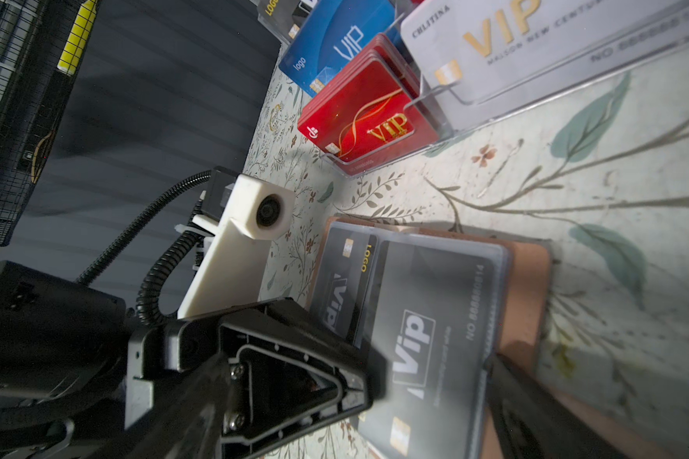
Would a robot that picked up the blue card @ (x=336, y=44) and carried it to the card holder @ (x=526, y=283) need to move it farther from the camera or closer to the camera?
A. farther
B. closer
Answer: B
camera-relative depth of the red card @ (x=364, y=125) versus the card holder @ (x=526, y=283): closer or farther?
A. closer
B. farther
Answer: B
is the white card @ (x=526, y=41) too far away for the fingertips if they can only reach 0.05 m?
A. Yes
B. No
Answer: A
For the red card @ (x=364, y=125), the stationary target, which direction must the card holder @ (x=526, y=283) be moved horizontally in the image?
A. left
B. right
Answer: A
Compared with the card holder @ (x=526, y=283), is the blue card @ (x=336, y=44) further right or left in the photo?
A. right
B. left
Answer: B
